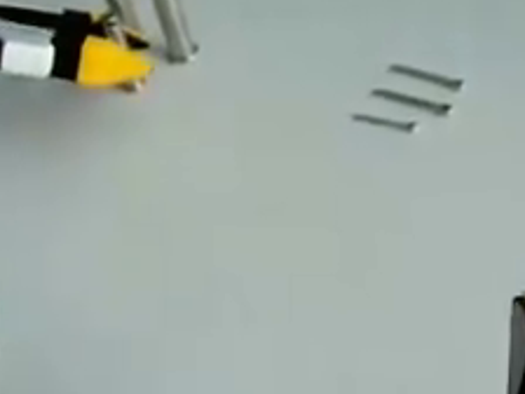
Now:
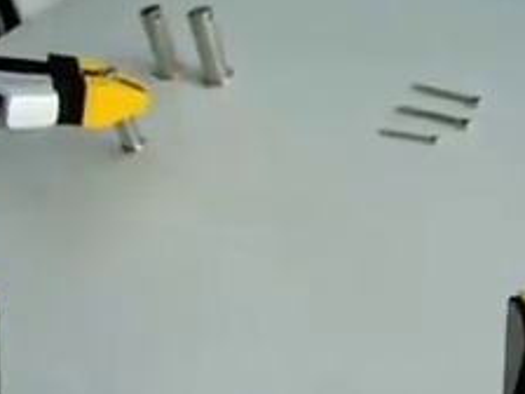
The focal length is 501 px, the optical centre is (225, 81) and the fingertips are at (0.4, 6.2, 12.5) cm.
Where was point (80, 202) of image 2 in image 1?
[54, 174]
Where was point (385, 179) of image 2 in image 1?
[364, 165]
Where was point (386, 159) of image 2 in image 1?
[365, 143]
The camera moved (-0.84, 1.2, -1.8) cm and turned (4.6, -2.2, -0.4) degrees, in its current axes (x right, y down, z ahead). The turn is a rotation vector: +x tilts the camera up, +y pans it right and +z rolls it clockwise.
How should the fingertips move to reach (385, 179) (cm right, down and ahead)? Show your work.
Same point in image 1: (364, 165)
Lens distortion: small
Corrected for the turn = (364, 165) rotated by (-4.6, 2.2, 0.4) degrees = (387, 209)
Disparity in y = 209 - 179 = 30 px
Pixels from centre = 209 - 81 = 128 px
Depth = (focal length * move down - pixels from centre * move ahead) / disparity = (501 * 1.2 - 128 * (-1.8)) / 30 = (601.2 - (-230.4)) / 30 = 831.6 / 30 = 27.7 cm
Right of the camera: about 9.3 cm
Down from the camera: about 5.7 cm
Offset = (right, down, depth) - fingertips = (9.3, 5.7, 27.7) - (0.4, 6.2, 12.5) = (8.9, -0.5, 15.2) cm
Would closing now pinch that exact spot? no
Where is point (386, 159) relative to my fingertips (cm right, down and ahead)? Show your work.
Same point in image 1: (365, 143)
Lens distortion: small
Corrected for the turn = (365, 143) rotated by (-4.6, 2.2, 0.4) degrees = (387, 186)
Disparity in y = 186 - 159 = 27 px
Pixels from centre = 186 - 81 = 105 px
Depth = (focal length * move down - pixels from centre * move ahead) / disparity = (501 * 1.2 - 105 * (-1.8)) / 27 = (601.2 - (-189)) / 27 = 790.2 / 27 = 29.3 cm
Right of the camera: about 9.9 cm
Down from the camera: about 4.7 cm
Offset = (right, down, depth) - fingertips = (9.9, 4.7, 29.3) - (0.4, 6.2, 12.5) = (9.5, -1.5, 16.8) cm
Would closing now pinch that exact spot? no
